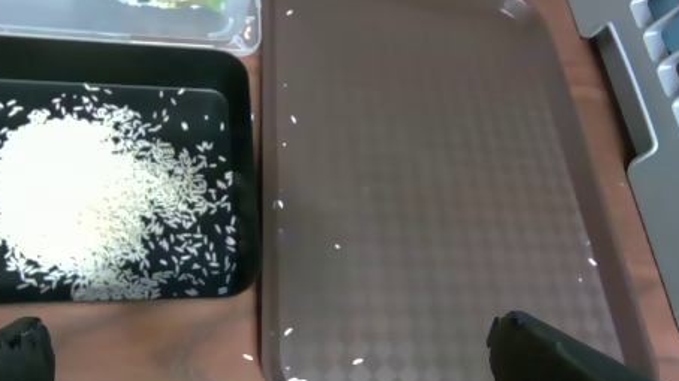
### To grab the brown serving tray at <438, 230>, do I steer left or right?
right

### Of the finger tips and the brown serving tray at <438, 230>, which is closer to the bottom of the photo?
the finger tips

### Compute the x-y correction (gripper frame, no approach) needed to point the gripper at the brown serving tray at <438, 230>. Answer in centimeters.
right: 13.5, down: 14.0

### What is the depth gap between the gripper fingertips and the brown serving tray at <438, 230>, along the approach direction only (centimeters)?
25.3

